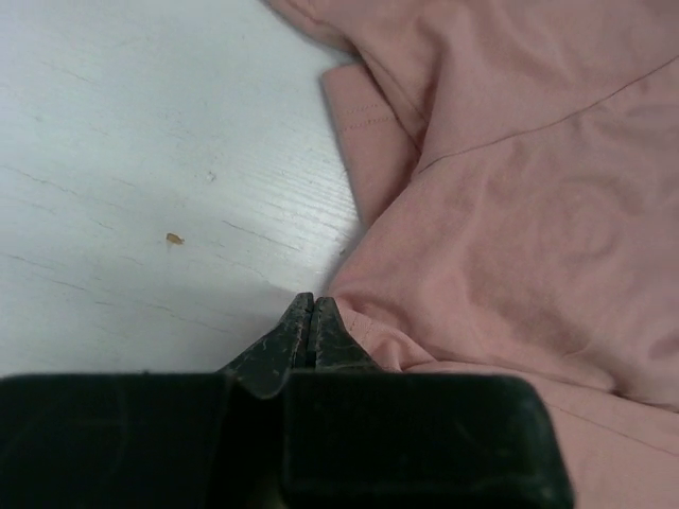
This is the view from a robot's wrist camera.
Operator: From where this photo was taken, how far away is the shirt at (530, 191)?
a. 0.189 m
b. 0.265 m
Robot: a
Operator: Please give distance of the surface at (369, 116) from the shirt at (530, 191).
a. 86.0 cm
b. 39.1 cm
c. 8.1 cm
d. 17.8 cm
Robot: c
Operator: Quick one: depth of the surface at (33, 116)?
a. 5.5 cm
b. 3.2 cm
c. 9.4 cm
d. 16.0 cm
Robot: d
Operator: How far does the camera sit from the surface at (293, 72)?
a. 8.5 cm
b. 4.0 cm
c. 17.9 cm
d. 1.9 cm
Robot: c
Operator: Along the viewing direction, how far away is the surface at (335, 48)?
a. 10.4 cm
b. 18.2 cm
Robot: b
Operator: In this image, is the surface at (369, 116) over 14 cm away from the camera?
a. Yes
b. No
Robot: a
